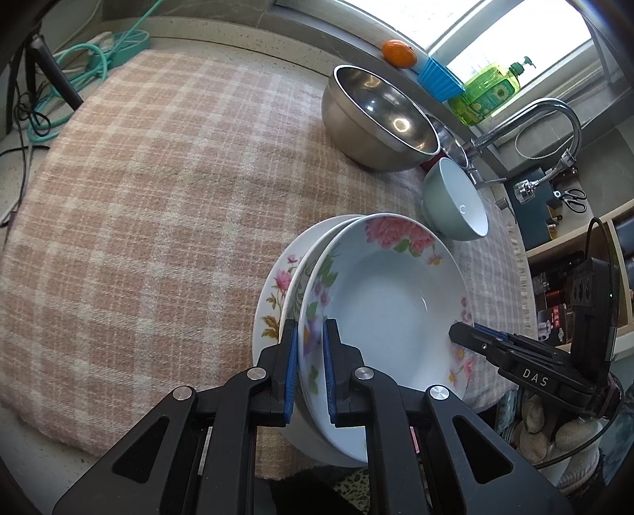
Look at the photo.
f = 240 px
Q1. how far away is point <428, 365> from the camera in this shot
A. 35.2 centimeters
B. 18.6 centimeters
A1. B

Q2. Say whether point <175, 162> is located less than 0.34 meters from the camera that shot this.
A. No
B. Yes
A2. B

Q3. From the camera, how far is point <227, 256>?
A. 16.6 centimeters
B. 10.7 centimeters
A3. A

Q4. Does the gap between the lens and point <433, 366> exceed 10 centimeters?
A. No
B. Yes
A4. B

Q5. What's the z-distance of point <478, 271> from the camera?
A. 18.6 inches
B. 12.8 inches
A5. B

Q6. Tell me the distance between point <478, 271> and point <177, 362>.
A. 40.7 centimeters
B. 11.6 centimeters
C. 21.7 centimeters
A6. A

